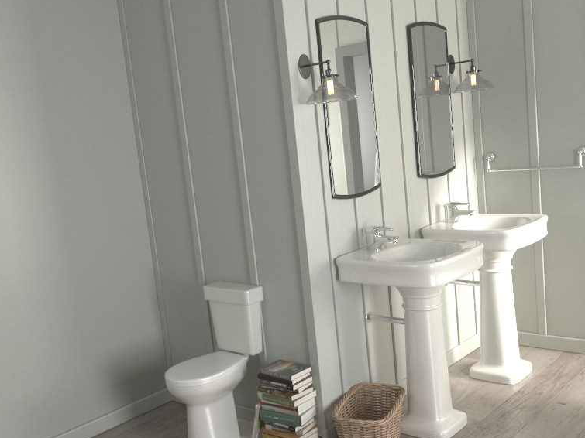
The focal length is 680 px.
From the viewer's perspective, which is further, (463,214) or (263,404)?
(463,214)

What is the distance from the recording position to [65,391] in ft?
11.5

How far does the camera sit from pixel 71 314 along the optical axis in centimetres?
355

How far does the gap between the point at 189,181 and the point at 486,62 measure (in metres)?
2.03

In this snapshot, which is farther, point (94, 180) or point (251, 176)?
point (94, 180)

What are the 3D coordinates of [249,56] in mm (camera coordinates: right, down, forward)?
(-200, -757, 3218)

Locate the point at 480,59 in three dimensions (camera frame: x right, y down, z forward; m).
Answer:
(1.16, -0.98, 4.36)

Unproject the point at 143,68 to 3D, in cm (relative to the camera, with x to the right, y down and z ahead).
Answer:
(-81, -82, 372)

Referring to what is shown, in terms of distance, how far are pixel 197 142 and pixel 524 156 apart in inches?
80.3

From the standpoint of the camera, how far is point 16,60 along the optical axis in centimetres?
331

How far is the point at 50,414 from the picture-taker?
11.3ft

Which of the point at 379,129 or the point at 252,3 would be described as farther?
the point at 379,129

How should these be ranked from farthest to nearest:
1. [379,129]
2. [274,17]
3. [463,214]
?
[463,214] > [379,129] > [274,17]

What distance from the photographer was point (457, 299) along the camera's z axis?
14.1 feet

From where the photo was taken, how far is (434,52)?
402 centimetres

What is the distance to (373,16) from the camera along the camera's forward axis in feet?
11.8

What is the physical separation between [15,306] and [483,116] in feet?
9.83

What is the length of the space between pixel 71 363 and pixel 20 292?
19.5 inches

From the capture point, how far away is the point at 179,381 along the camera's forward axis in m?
3.15

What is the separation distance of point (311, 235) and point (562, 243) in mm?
1840

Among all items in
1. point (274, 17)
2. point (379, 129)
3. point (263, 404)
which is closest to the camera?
point (274, 17)

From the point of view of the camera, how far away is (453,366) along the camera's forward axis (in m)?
4.23

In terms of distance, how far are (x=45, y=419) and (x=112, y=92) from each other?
1784mm
